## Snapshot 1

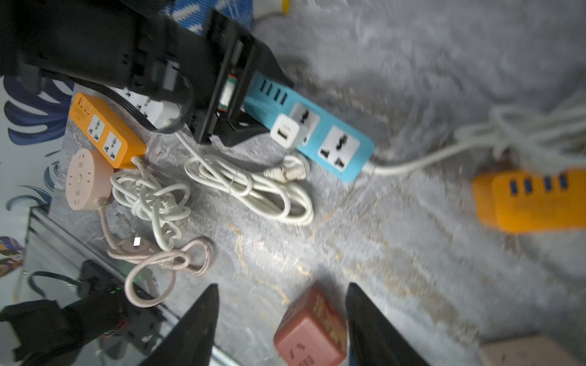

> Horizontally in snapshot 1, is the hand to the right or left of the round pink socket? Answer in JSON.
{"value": "right"}
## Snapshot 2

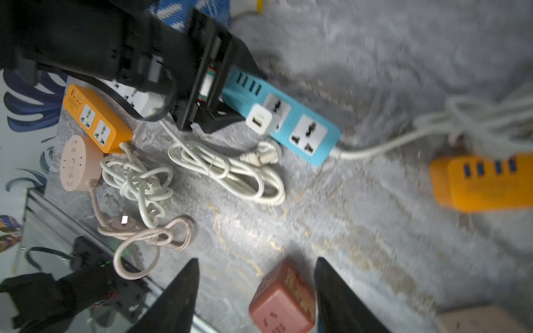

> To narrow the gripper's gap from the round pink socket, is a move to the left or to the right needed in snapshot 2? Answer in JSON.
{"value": "left"}
